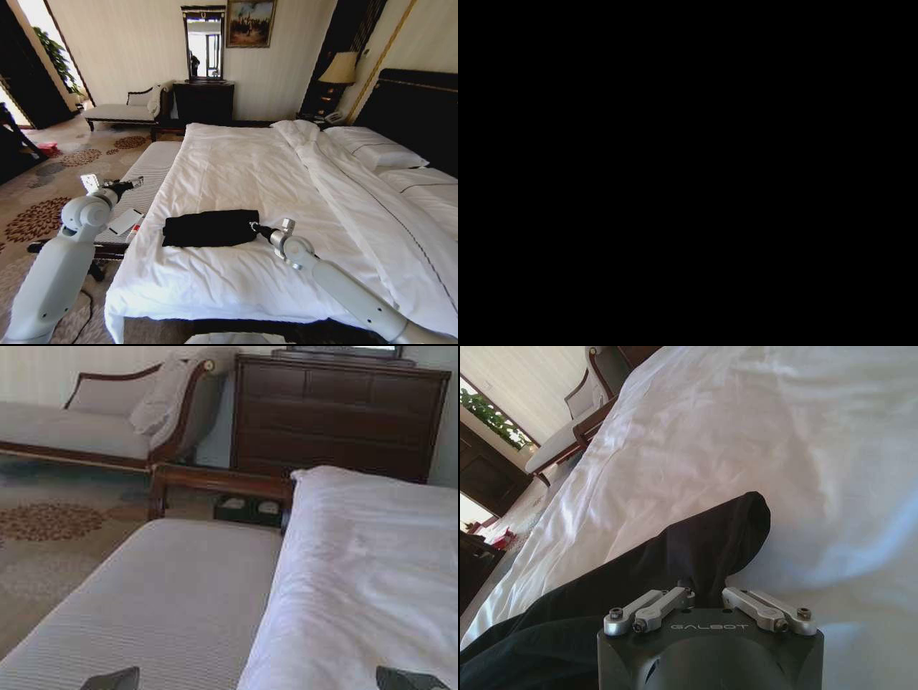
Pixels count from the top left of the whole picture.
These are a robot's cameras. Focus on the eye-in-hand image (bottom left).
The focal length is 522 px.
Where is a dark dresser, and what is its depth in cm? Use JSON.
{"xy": [334, 412], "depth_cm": 292.6}
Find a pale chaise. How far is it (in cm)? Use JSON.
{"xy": [71, 425], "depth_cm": 312.4}
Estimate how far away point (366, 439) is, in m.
2.95
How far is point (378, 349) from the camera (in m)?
3.16
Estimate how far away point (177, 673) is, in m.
0.92
